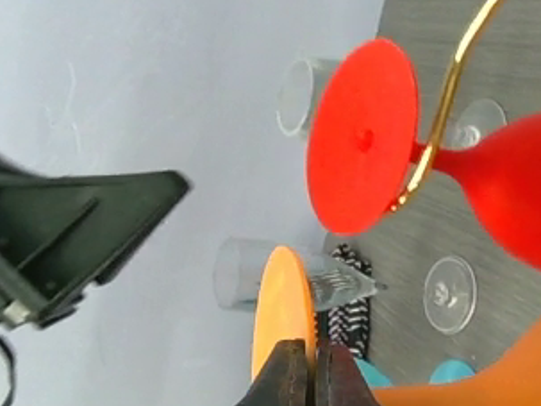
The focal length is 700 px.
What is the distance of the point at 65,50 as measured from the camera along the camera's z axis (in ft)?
2.41

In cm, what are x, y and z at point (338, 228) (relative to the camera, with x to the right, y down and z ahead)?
(2.7, 1.0, 27.2)

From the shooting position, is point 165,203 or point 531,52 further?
point 531,52

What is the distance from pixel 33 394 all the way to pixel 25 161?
26.8 centimetres

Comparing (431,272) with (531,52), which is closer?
(531,52)

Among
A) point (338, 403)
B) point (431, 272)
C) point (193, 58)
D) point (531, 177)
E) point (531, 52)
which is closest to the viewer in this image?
point (338, 403)

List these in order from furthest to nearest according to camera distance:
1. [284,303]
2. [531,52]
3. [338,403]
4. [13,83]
[13,83], [531,52], [284,303], [338,403]

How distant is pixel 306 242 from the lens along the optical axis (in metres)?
0.89

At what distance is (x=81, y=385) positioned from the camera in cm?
82.5

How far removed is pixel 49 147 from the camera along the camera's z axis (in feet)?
2.46

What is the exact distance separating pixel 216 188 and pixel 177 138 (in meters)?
0.07

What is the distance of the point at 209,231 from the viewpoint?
83.8cm

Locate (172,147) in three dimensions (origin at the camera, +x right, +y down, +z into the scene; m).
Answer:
(-0.107, -0.060, 0.797)

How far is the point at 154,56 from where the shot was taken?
76.7cm

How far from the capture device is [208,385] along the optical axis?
888 mm

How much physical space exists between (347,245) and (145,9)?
1.058 ft

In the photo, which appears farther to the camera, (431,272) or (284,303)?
(431,272)

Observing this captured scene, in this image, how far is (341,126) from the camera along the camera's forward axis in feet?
0.93

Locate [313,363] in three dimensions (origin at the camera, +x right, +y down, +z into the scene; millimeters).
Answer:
(8, 29, 124)

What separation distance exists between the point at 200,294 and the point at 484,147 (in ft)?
1.96

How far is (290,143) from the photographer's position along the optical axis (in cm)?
85.0

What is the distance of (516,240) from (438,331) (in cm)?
32.5

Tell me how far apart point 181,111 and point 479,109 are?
33.5 cm
